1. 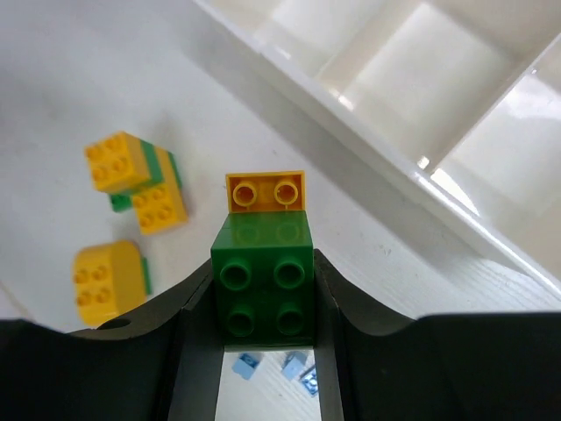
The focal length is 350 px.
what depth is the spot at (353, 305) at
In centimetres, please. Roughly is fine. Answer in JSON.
{"answer_cm": 9}

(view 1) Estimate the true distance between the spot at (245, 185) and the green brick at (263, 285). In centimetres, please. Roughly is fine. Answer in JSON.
{"answer_cm": 5}

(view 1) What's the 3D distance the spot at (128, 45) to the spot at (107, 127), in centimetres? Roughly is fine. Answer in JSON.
{"answer_cm": 7}

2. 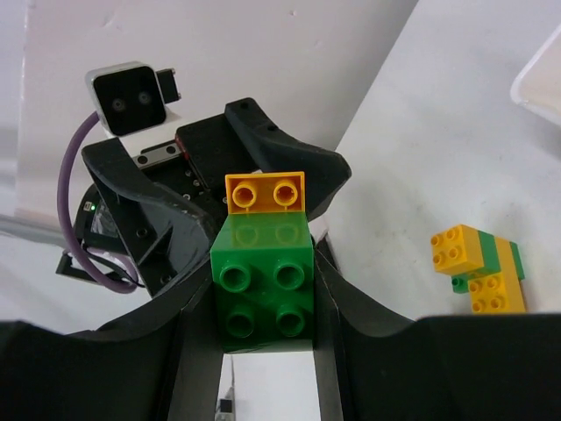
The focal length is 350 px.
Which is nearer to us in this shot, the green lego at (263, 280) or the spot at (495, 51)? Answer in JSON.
{"answer": "green lego at (263, 280)"}

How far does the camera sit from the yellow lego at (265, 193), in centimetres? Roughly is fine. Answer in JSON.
{"answer_cm": 14}

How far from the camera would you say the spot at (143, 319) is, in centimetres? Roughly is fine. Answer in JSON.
{"answer_cm": 8}

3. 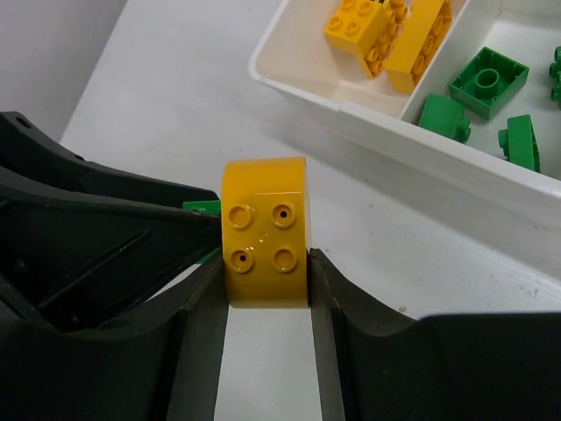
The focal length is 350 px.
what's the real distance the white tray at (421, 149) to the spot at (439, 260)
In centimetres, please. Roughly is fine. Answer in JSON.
{"answer_cm": 10}

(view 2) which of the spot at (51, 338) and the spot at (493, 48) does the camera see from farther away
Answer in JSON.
{"answer": "spot at (493, 48)"}

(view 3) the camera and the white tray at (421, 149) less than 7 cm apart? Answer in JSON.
{"answer": false}

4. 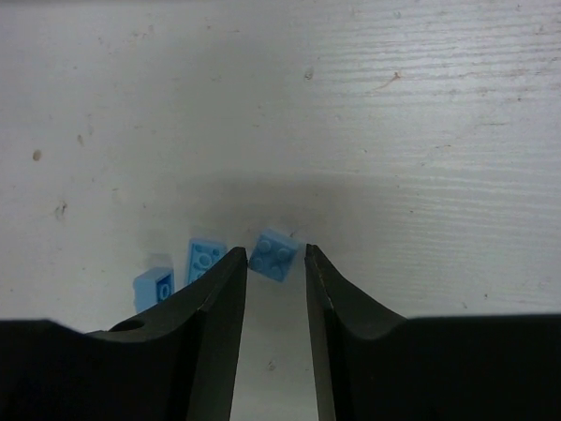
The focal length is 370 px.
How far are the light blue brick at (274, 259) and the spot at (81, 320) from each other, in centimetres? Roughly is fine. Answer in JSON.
{"answer_cm": 10}

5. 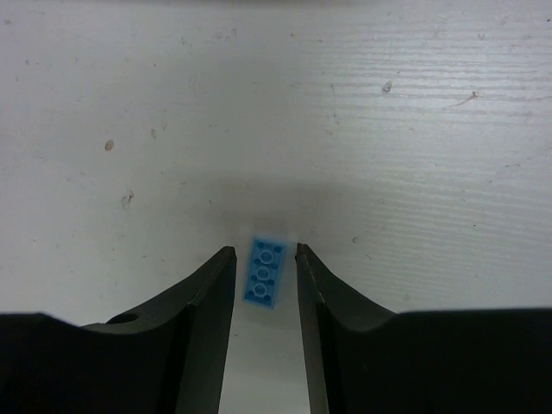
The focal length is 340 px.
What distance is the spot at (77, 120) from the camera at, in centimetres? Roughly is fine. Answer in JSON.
{"answer_cm": 17}

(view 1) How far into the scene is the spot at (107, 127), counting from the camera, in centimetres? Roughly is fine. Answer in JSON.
{"answer_cm": 31}

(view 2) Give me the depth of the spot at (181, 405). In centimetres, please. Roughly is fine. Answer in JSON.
{"answer_cm": 7}

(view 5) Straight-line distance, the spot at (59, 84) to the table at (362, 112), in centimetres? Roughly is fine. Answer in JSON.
{"answer_cm": 14}

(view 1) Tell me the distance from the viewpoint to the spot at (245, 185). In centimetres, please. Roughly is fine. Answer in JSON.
{"answer_cm": 14}

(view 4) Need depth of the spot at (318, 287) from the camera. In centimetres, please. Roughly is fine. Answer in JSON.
{"answer_cm": 10}

